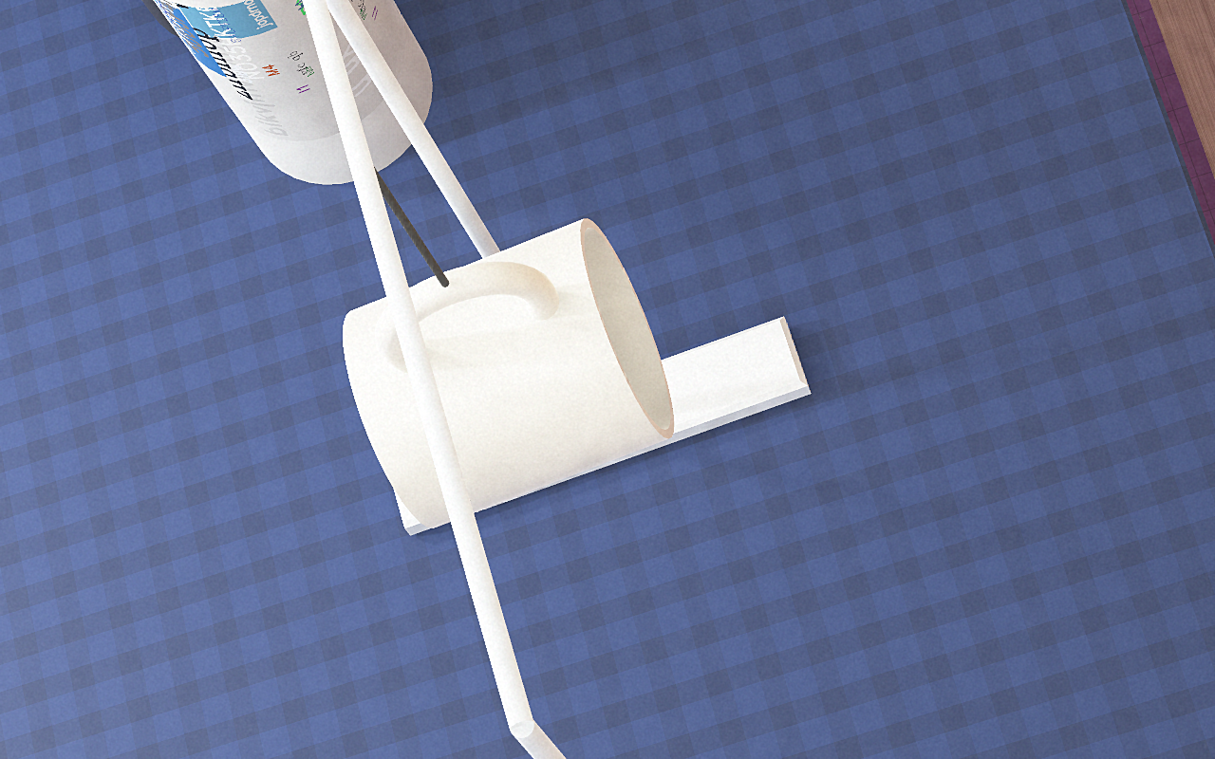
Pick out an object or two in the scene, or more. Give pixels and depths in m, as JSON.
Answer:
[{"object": "mug", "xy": [514, 372], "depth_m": 1.023}]

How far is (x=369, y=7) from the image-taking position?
128.0 centimetres

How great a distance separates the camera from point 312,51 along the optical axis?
1.261 meters

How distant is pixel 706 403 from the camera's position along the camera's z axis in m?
1.271

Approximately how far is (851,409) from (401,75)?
0.721 ft

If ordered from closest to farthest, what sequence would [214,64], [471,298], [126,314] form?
[471,298] → [214,64] → [126,314]

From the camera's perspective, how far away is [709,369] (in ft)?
4.186

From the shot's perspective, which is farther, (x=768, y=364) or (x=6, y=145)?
(x=6, y=145)

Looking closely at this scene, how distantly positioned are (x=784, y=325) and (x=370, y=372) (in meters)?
0.280

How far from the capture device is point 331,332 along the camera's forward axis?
4.363 feet

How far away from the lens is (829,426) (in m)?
1.270

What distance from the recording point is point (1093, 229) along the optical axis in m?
1.277

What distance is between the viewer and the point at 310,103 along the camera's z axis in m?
1.291

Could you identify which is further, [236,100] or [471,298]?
[236,100]

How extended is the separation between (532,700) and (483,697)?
0.73 inches

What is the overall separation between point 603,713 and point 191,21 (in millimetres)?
292

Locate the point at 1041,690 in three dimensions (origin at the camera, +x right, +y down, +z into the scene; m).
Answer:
(0.154, 0.110, 1.215)

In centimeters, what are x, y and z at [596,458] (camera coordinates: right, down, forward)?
(-0.3, 2.4, 104.4)
